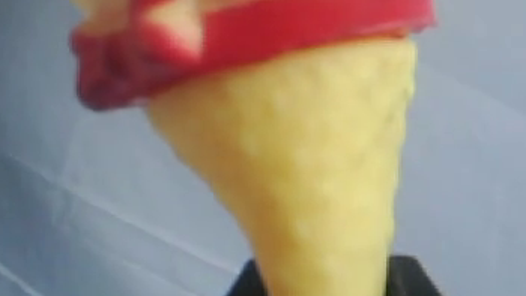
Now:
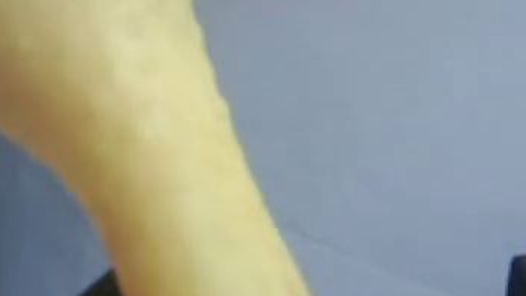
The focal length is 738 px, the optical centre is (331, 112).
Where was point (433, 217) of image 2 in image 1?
[496, 14]
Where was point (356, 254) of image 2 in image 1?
hidden
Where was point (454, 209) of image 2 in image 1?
[521, 7]
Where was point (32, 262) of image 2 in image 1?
[59, 32]
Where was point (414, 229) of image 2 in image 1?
[472, 26]
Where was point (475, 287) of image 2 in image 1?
out of view
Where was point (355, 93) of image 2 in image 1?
out of view
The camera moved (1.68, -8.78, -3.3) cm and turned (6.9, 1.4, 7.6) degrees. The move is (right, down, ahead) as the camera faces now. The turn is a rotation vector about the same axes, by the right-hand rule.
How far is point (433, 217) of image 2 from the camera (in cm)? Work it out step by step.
Match in image 1: (496, 14)
Lens distortion: small
With the camera's turn undone = (496, 14) rotated by (-6.9, -1.4, -7.6) degrees = (467, 84)
Shift in y = 84 − 217 = -133 px
Pixels from centre = 84 − 112 = -28 px
Depth = (focal length × move down − pixels from centre × move ahead) ÷ shift = (738 × (-8.78) − (-28) × (-3.3)) ÷ (-133) = (-6479.64 − 92.4) ÷ (-133) = -6572.04 ÷ (-133) = 49.4 cm
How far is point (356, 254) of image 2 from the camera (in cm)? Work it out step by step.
Match in image 1: hidden, so can't triangulate
Depth ≈ 51.8 cm
